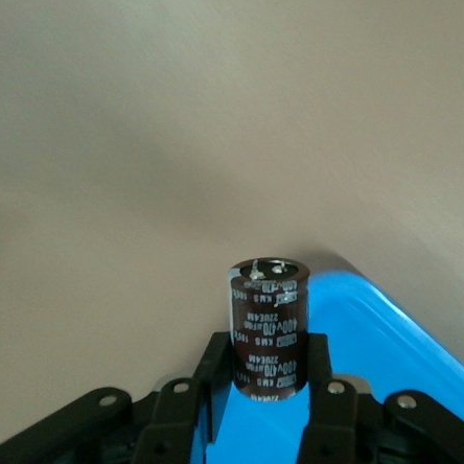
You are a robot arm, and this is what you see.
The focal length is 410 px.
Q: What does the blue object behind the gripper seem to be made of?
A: It seems to be made of plastic.
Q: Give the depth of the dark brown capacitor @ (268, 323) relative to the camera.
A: It's 0.143 meters away.
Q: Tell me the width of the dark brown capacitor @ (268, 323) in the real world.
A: Approximately 0.028 meters.
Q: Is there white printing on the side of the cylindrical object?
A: Yes, the cylinder has white printing on its side.
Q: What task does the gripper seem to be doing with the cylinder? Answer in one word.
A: Holding
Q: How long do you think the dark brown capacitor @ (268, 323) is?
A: Looks like 0.054 meters.
